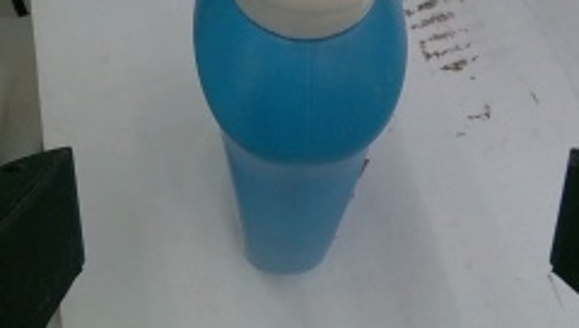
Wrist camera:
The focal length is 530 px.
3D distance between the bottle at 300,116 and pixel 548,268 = 8.3in
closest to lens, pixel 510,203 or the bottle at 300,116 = The bottle at 300,116
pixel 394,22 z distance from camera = 4.7in
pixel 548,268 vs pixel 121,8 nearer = Pixel 548,268
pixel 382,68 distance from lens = 4.6in
